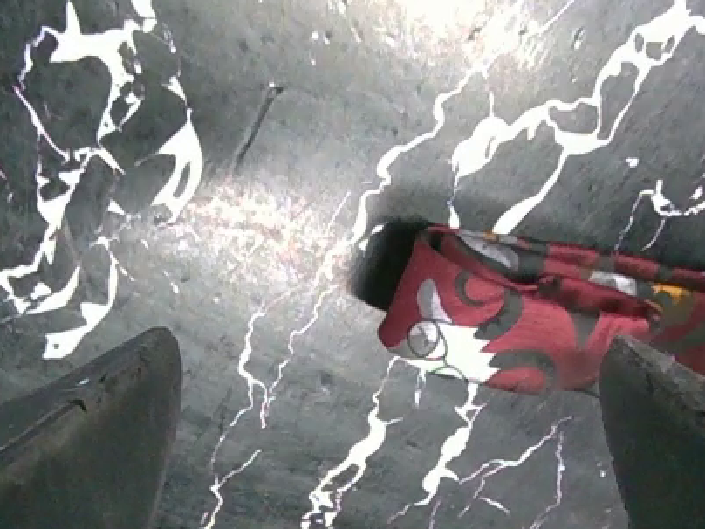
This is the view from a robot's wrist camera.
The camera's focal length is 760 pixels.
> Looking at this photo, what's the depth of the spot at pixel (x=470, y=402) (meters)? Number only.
0.268
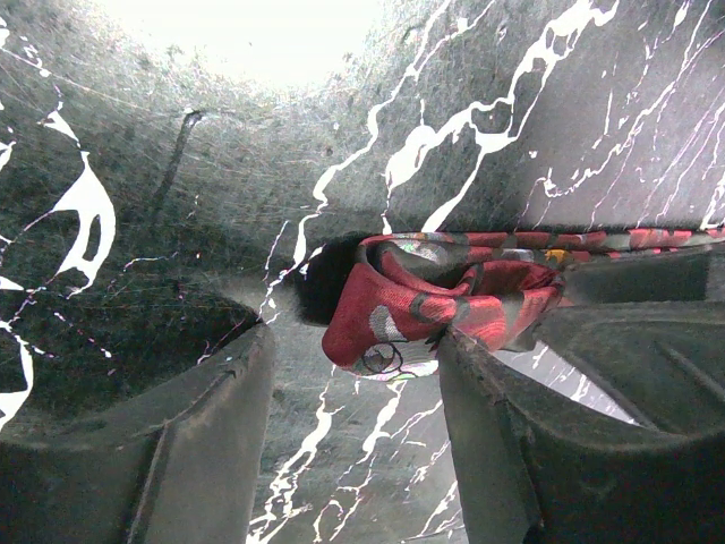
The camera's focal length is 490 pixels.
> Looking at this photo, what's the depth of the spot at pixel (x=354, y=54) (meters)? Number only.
0.122
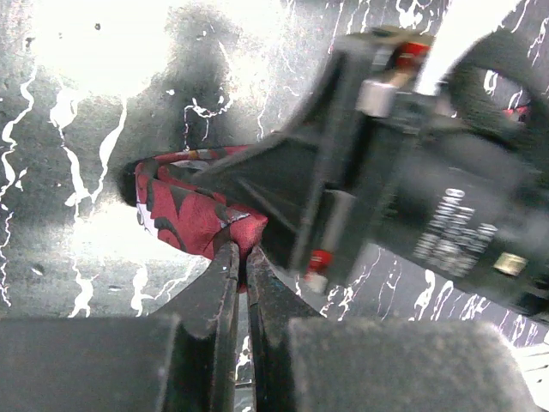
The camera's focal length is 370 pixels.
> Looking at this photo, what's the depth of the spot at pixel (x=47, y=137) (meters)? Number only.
0.183
